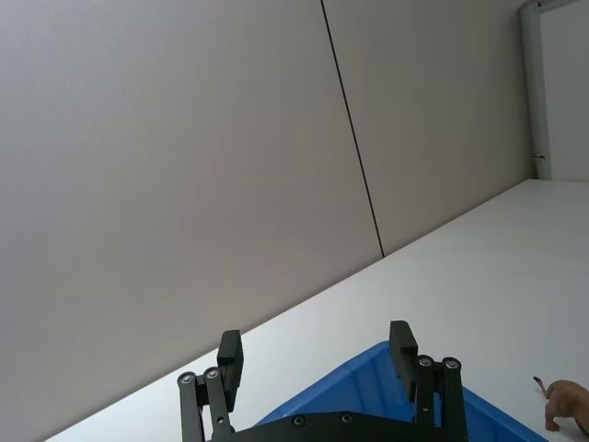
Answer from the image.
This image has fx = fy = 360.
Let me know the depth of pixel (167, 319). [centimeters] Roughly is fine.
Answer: 48cm
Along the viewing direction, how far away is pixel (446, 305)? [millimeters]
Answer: 477mm
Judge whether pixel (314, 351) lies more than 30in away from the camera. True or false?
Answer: false
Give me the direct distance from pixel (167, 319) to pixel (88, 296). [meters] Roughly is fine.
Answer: 0.10m
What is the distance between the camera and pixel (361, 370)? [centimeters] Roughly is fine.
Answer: 32cm
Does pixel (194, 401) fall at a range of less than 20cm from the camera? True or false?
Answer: true
